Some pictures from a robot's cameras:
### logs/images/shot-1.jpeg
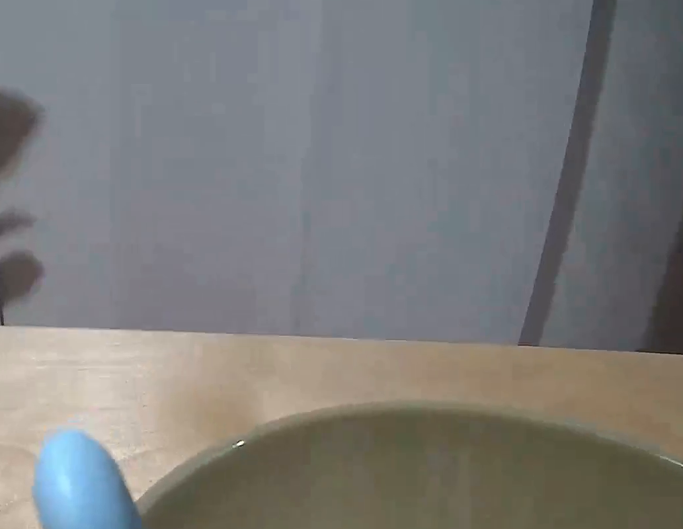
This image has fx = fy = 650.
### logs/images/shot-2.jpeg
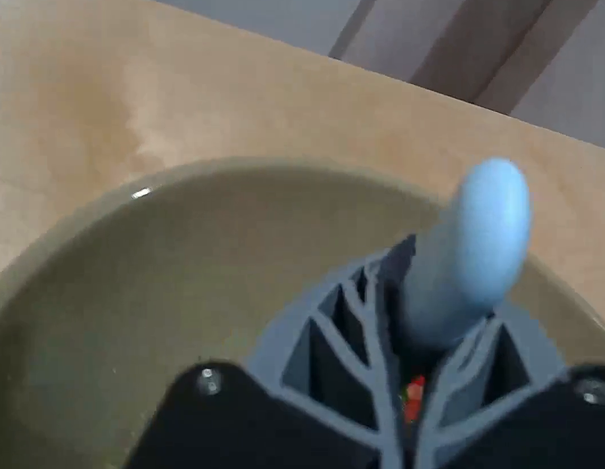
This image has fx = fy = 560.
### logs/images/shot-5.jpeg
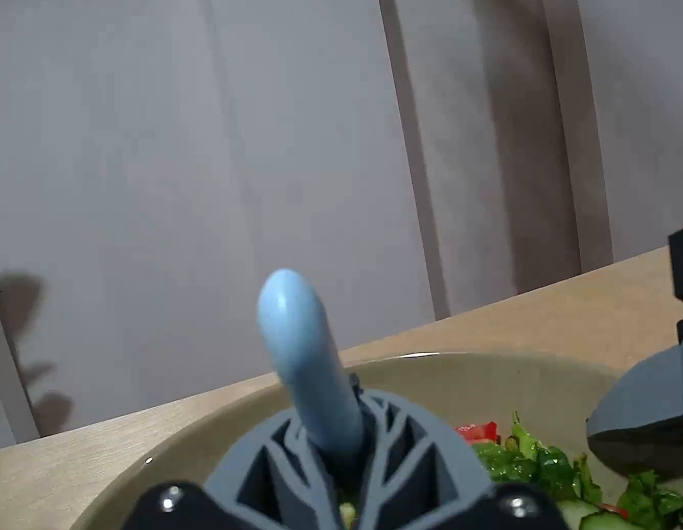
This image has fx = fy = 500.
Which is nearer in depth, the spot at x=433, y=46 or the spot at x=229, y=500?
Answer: the spot at x=229, y=500
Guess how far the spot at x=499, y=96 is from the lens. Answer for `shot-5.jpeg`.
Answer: approximately 1.83 meters
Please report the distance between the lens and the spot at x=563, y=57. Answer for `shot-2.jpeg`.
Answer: approximately 1.77 meters
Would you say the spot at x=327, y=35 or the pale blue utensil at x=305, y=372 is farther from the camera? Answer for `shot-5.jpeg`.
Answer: the spot at x=327, y=35
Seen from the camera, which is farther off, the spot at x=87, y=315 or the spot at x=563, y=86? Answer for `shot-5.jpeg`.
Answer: the spot at x=563, y=86
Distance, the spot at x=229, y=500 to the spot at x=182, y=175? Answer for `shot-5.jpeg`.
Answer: approximately 1.52 meters
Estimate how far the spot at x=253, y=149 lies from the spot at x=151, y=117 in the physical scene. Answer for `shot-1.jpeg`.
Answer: approximately 0.24 meters
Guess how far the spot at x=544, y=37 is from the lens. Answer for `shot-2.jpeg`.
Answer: approximately 1.80 meters
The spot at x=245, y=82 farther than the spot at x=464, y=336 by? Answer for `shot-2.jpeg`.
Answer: approximately 0.28 meters
